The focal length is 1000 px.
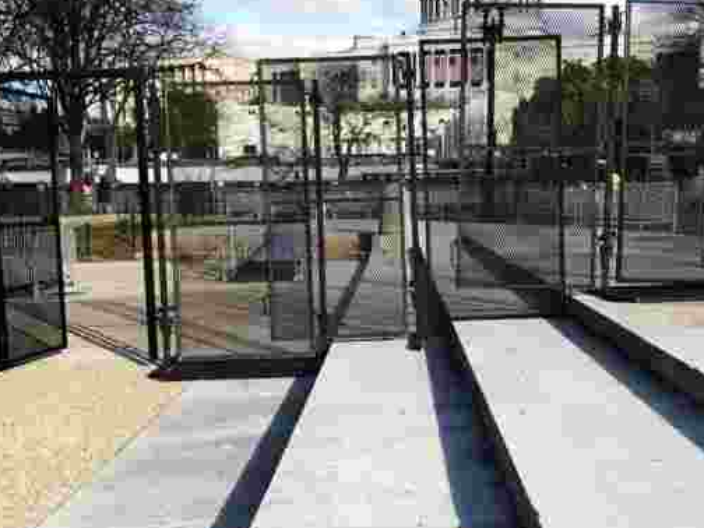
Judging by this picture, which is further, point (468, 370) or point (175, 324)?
point (175, 324)

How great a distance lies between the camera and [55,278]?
12045 mm

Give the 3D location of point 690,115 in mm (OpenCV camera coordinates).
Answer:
(3588, -1570, 10493)

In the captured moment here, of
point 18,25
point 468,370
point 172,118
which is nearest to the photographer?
point 468,370

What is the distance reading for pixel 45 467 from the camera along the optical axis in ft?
22.8

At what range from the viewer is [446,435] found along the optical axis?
638cm

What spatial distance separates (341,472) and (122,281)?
16723 mm

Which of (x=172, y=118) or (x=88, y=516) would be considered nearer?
(x=88, y=516)

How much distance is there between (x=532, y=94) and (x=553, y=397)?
5.15 metres

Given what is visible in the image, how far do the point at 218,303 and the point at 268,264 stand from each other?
12.9ft

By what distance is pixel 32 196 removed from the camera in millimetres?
11367

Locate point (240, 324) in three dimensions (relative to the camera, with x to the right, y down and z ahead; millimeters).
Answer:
(-1408, 784, 12797)

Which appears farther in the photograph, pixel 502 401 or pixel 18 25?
pixel 18 25

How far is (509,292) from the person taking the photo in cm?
1068

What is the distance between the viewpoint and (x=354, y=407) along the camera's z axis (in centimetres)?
698

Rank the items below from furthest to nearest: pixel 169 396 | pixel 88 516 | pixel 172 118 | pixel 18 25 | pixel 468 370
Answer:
pixel 18 25
pixel 172 118
pixel 169 396
pixel 468 370
pixel 88 516

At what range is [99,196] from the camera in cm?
4346

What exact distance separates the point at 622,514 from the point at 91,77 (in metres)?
8.12

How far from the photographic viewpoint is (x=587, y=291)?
9959 mm

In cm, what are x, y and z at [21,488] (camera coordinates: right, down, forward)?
(-211, 144, 644)

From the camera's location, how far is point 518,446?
4981 mm

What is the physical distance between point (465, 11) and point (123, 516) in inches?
263

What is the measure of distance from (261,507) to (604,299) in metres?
5.52
